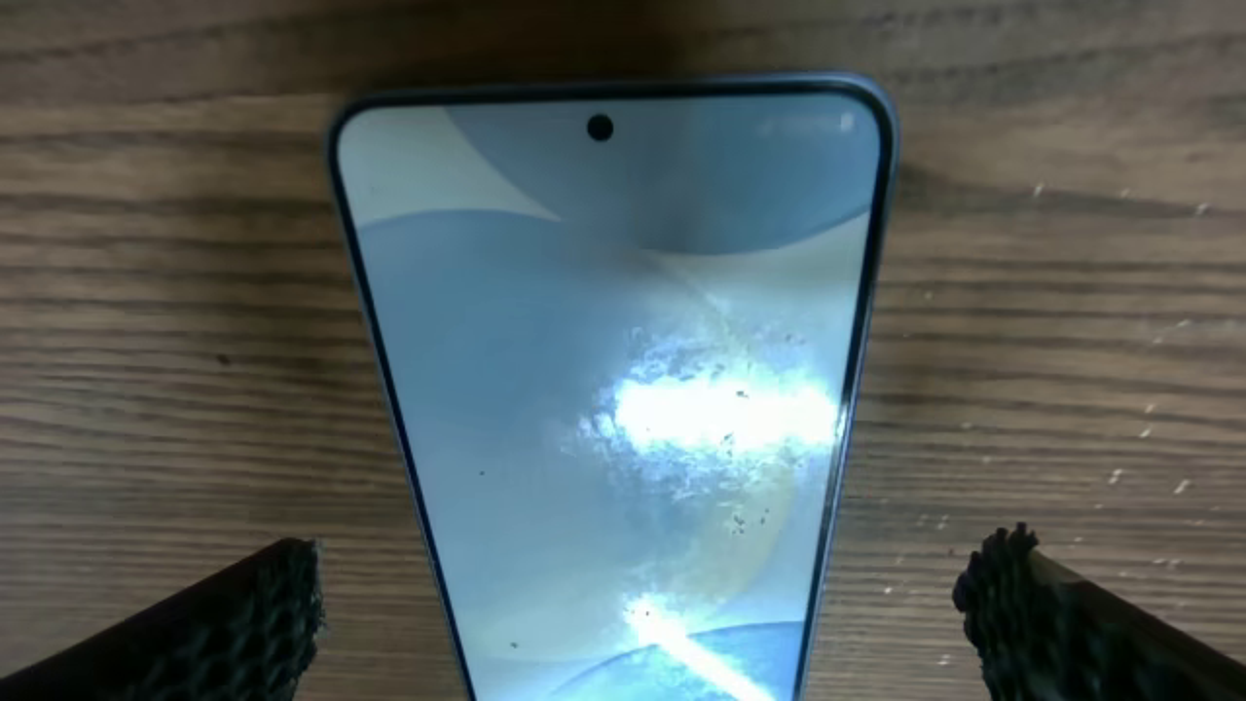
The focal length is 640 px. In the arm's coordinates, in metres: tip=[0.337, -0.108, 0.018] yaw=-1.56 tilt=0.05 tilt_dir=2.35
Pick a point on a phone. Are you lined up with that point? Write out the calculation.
Phone: pixel (616, 234)
Going straight down, the gripper lands at: (624, 488)
Error right in the picture ≈ -0.001 m
Error up in the picture ≈ 0.047 m
Picture right, in the arm's axes = (cos(yaw), sin(yaw)) = (cos(-1.56), sin(-1.56)) = (0.011, -1.000)
Picture up, in the arm's axes = (-sin(yaw), cos(yaw)) = (1.000, 0.011)
Move = error right × picture right + error up × picture up = -0.001 × (0.011, -1.000) + 0.047 × (1.000, 0.011) = (0.047, 0.002) m
Target = tip + move = (0.337, -0.108) + (0.047, 0.002) = (0.384, -0.106) m
Length of the move = √(0.047² + 0.002²) = 0.047 m
Lined up (within 0.02 m)? 0.047 ≥ 0.02, so no
